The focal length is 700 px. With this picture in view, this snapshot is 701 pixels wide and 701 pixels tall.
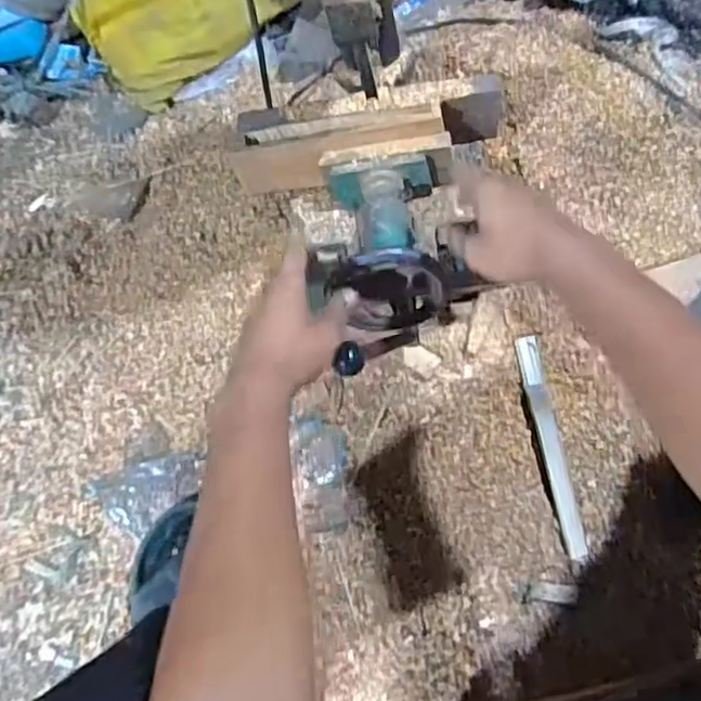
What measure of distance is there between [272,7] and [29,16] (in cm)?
42.8

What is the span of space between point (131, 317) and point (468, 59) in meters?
0.576

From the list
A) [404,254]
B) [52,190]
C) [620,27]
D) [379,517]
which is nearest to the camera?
[404,254]

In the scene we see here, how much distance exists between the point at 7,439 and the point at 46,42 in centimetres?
69.9

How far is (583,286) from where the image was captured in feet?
1.428

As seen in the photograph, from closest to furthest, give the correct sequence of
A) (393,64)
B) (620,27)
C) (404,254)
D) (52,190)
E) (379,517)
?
(404,254)
(393,64)
(379,517)
(620,27)
(52,190)

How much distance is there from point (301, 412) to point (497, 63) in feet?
1.728

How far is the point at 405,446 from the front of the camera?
862mm

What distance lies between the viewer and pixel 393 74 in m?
0.779

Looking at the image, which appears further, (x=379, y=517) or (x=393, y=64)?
(x=379, y=517)

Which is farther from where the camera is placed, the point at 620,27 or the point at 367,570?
the point at 620,27

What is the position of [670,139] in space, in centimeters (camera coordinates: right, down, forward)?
(44.7, -29.3, 88.6)

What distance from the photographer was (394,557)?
2.751 ft

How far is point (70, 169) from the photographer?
1142 millimetres

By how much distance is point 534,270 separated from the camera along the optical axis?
18.27 inches

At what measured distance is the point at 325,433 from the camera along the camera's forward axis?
2.948 ft

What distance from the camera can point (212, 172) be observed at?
40.80 inches

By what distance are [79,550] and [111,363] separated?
0.222m

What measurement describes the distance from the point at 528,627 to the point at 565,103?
626mm

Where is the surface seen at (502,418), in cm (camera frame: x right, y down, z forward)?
(18.6, 7.9, 84.0)

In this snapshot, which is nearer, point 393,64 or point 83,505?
point 393,64

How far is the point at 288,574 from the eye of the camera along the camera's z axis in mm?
406

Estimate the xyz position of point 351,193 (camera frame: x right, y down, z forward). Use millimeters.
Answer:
(4, -169, 734)
